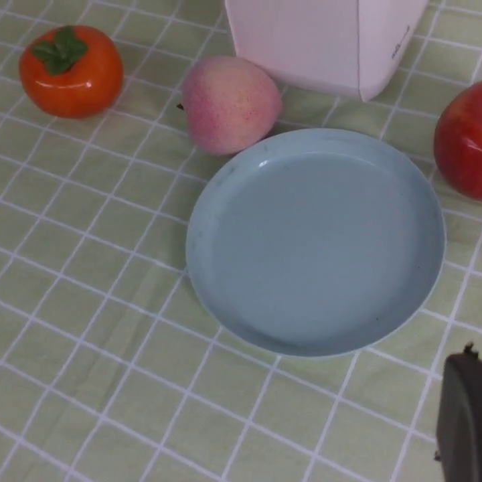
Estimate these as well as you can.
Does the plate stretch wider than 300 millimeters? no
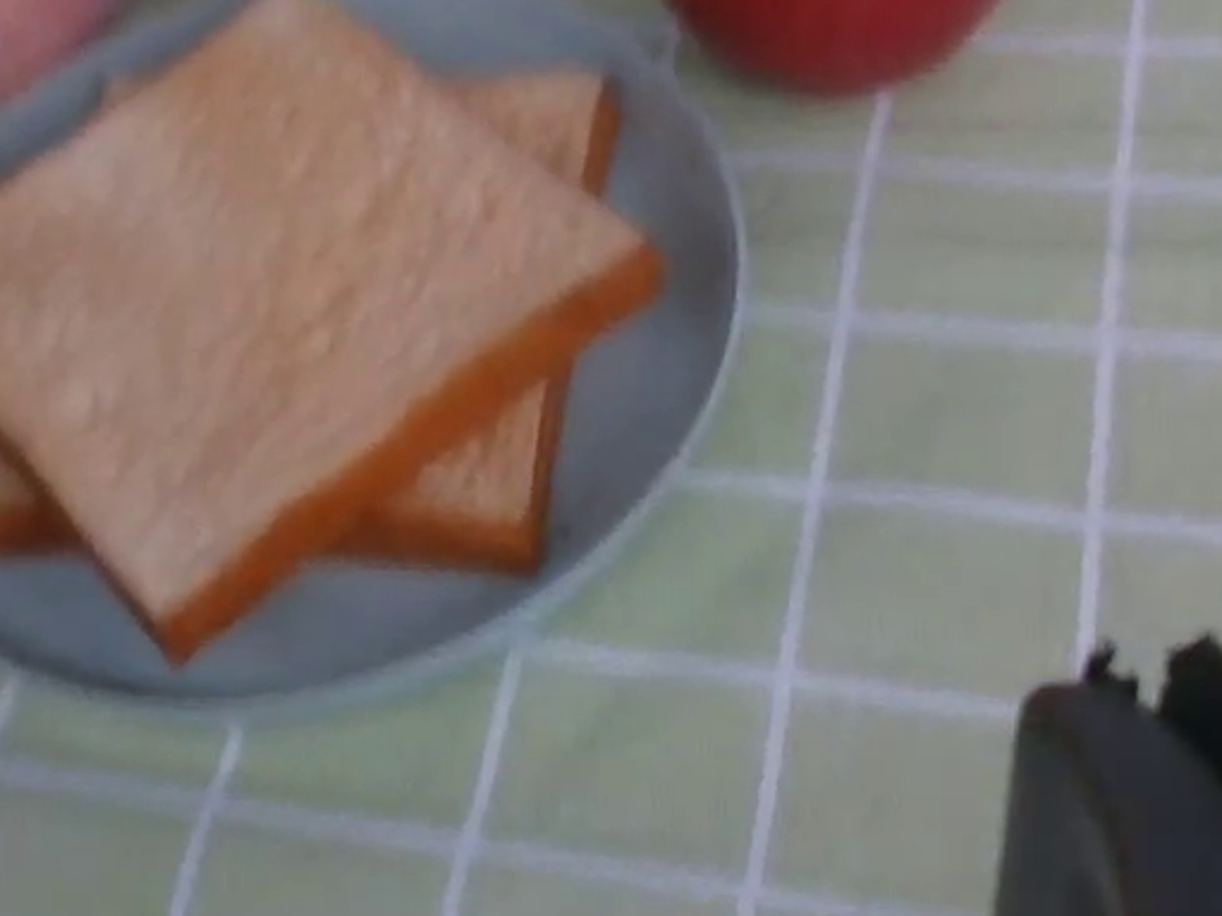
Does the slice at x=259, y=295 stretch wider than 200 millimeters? no
